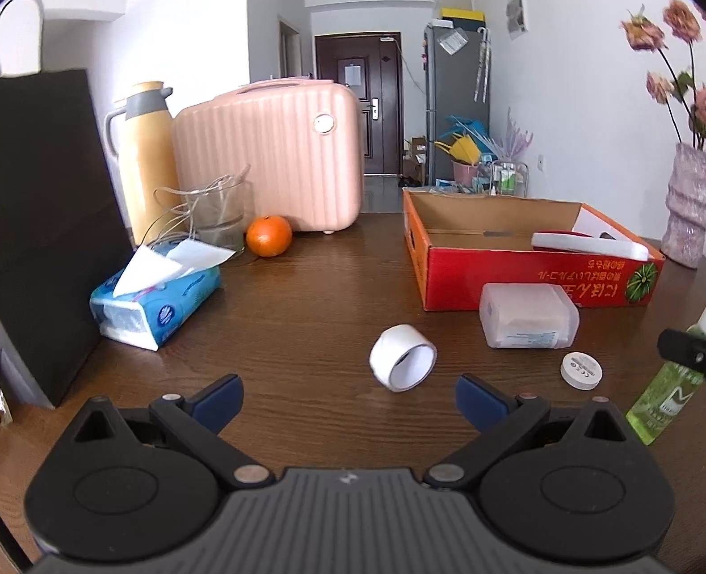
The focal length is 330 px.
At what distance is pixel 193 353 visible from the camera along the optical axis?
0.283 metres

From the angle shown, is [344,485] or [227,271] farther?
[227,271]

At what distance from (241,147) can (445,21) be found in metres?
2.914

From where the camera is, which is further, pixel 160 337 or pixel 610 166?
pixel 610 166

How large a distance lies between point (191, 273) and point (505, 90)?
8.593 feet

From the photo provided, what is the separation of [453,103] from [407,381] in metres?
2.955

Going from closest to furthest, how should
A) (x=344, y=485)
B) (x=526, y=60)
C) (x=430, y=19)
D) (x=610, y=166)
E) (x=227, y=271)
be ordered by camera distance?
(x=344, y=485) < (x=227, y=271) < (x=610, y=166) < (x=526, y=60) < (x=430, y=19)

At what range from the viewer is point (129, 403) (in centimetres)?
22.5

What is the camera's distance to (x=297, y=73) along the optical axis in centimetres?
335.9

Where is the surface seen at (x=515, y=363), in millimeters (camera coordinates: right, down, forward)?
(139, 65, 258)

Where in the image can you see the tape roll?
(403, 363)

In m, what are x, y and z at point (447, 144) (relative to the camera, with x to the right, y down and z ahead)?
(0.800, -1.213, 2.590)

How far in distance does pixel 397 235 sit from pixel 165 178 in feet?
1.355

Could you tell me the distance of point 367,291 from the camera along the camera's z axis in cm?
37.1

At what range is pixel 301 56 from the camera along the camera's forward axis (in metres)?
3.334

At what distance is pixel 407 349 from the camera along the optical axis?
0.720ft

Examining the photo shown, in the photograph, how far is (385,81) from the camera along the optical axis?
389.4 cm

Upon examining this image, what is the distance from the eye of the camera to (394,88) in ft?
12.884
